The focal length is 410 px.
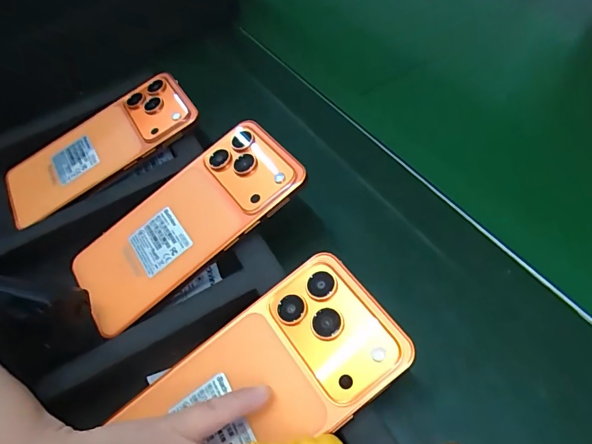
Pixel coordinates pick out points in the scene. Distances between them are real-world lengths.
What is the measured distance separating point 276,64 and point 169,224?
9.30 inches

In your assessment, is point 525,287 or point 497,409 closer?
point 497,409

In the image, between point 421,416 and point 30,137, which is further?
point 30,137

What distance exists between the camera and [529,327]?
24.1cm

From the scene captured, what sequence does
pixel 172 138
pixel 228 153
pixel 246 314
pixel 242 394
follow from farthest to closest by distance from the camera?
pixel 172 138, pixel 228 153, pixel 246 314, pixel 242 394

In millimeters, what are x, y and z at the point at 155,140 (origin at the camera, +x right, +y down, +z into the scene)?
(-109, -63, 313)

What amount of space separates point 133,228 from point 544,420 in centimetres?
27.2

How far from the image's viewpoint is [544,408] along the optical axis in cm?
22.2

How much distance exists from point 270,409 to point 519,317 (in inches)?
6.14

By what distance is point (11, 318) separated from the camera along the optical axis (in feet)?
0.667

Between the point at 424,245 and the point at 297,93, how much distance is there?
0.201 meters

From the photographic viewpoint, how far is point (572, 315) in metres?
0.251

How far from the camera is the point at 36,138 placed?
13.88 inches

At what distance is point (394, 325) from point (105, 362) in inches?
6.29

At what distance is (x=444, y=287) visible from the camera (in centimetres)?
25.9

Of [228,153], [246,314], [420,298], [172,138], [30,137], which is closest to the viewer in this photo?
[246,314]

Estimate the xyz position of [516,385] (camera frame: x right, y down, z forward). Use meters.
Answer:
(0.122, 0.091, 0.228)

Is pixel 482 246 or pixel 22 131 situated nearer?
pixel 482 246

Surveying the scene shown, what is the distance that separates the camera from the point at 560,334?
0.241 meters

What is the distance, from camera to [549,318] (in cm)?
24.7

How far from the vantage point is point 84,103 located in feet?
1.217

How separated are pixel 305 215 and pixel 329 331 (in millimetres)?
127

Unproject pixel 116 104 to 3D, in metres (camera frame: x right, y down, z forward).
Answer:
(-0.154, -0.101, 0.346)
